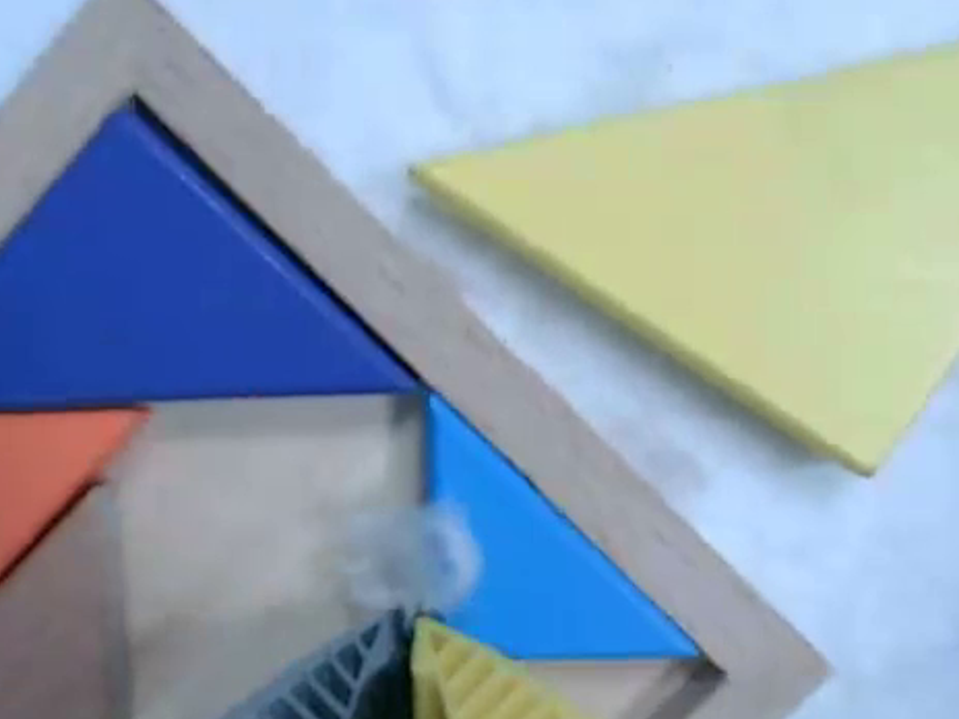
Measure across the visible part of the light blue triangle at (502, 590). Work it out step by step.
Actual size: about 1.9 cm
Endpoints: (464, 631), (569, 522)
Apparent size = sqrt((569 - 464)^2 + (631 - 522)^2) = 151 px
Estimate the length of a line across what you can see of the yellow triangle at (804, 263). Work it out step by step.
Actual size: about 4.7 cm
Endpoints: (766, 87), (849, 467)
Apparent size = sqrt((849 - 766)^2 + (467 - 87)^2) = 389 px
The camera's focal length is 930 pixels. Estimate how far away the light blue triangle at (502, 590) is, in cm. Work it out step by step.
Depth = focal length * actual size / apparent size = 930 * 1.9 / 151 = 11.7 cm
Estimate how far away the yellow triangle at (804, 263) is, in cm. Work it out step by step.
Depth = focal length * actual size / apparent size = 930 * 4.7 / 389 = 11.2 cm
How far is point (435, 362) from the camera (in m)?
0.11
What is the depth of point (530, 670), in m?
0.13
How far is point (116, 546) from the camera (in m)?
0.12
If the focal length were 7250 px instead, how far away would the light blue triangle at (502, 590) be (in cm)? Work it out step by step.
Depth = focal length * actual size / apparent size = 7250 * 1.9 / 151 = 91.2 cm
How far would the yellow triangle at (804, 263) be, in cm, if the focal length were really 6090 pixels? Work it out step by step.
Depth = focal length * actual size / apparent size = 6090 * 4.7 / 389 = 73.6 cm
